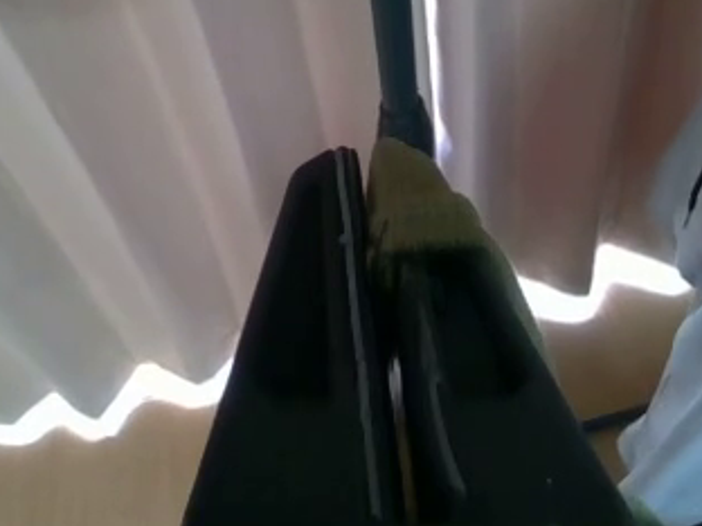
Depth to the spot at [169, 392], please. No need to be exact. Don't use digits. one hundred twenty-eight centimetres
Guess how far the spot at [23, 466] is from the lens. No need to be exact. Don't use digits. one hundred twenty-four centimetres
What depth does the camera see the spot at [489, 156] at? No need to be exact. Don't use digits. ninety-three centimetres
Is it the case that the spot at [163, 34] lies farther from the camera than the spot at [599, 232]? no
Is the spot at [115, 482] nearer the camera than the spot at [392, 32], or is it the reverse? the spot at [392, 32]
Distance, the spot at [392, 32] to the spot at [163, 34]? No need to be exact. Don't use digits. forty-three centimetres
